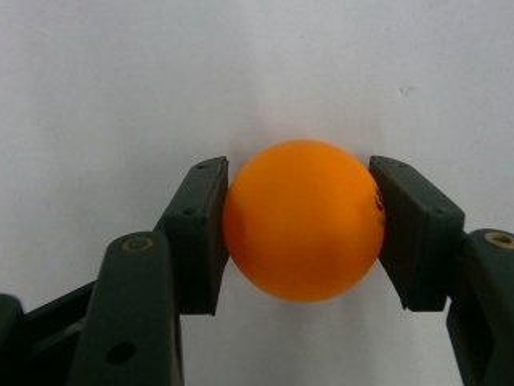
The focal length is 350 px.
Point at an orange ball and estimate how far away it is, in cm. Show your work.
Position in the image: (304, 217)
Edges: (304, 140), (304, 301)
Size in the image = 301 − 140 = 161 px
Actual size ≈ 3.8 cm
Depth = focal length × actual size / size in the image = 350 × 3.8 / 161 = 8.3 cm
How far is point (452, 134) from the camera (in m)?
0.107
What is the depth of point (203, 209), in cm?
7.2
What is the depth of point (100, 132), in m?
0.106
